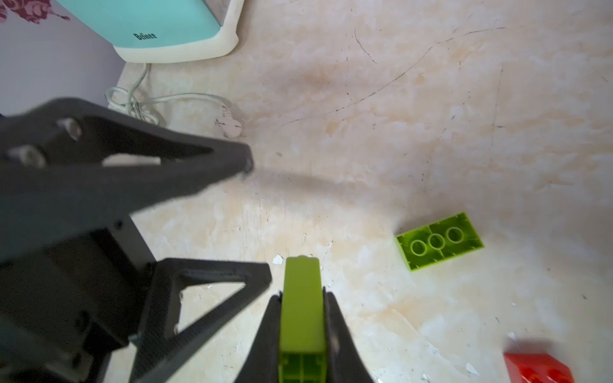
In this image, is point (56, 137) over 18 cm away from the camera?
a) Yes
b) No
b) No
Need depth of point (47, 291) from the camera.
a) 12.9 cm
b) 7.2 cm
b) 7.2 cm
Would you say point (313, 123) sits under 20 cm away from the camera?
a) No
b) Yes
a) No
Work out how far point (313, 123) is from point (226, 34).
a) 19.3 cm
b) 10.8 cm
a) 19.3 cm
